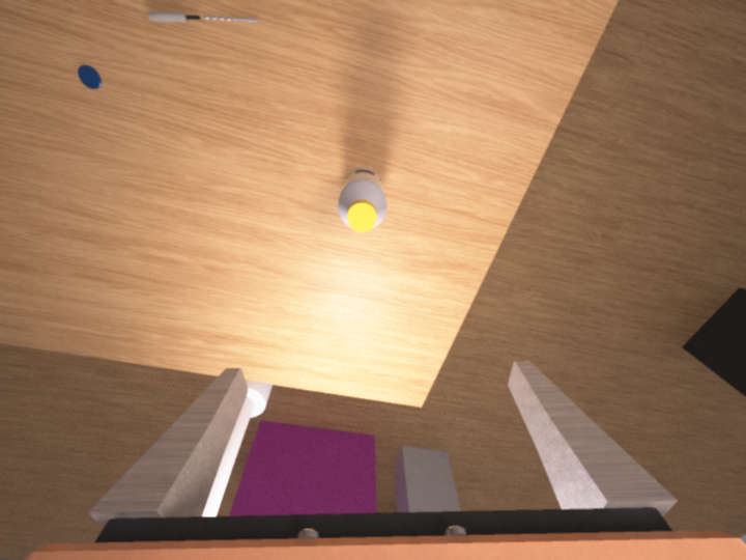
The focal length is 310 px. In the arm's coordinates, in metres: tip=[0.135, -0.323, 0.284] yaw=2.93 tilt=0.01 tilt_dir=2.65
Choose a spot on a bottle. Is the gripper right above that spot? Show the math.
Bottle: at (362, 199)
Where the gripper would land: (371, 215)
Gap right in the picture ≈ -0.009 m
Gap up in the picture ≈ 0.012 m
Picture right, in the arm's axes = (cos(yaw), sin(yaw)) = (cos(2.93), sin(2.93)) = (-0.978, 0.210)
Picture up, in the arm's axes = (-sin(yaw), cos(yaw)) = (-0.210, -0.978)
Move = gap right × picture right + gap up × picture up = -0.009 × (-0.978, 0.210) + 0.012 × (-0.210, -0.978) = (0.006, -0.014) m
Target = tip + move = (0.135, -0.323) + (0.006, -0.014) = (0.141, -0.337) m
Distance to move = √(0.006² + (-0.014)²) = 0.015 m
Lined up (within 0.02 m)? 0.015 < 0.02, so yes
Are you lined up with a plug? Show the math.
Plug: at (171, 17)
Where the gripper would land: (371, 215)
Gap right in the picture ≈ -0.198 m
Gap up in the picture ≈ 0.180 m
Picture right, in the arm's axes = (cos(yaw), sin(yaw)) = (cos(2.93), sin(2.93)) = (-0.978, 0.210)
Picture up, in the arm's axes = (-sin(yaw), cos(yaw)) = (-0.210, -0.978)
Move = gap right × picture right + gap up × picture up = -0.198 × (-0.978, 0.210) + 0.180 × (-0.210, -0.978) = (0.156, -0.218) m
Target = tip + move = (0.135, -0.323) + (0.156, -0.218) = (0.291, -0.541) m
Distance to move = √(0.156² + (-0.218)²) = 0.268 m
Lined up (within 0.02 m)? 0.268 ≥ 0.02, so no
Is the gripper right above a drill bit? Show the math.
Drill bit: at (231, 19)
Where the gripper would land: (371, 215)
Gap right in the picture ≈ -0.140 m
Gap up in the picture ≈ 0.179 m
Picture right, in the arm's axes = (cos(yaw), sin(yaw)) = (cos(2.93), sin(2.93)) = (-0.978, 0.210)
Picture up, in the arm's axes = (-sin(yaw), cos(yaw)) = (-0.210, -0.978)
Move = gap right × picture right + gap up × picture up = -0.140 × (-0.978, 0.210) + 0.179 × (-0.210, -0.978) = (0.099, -0.204) m
Target = tip + move = (0.135, -0.323) + (0.099, -0.204) = (0.234, -0.527) m
Distance to move = √(0.099² + (-0.204)²) = 0.227 m
Lined up (within 0.02 m)? 0.227 ≥ 0.02, so no
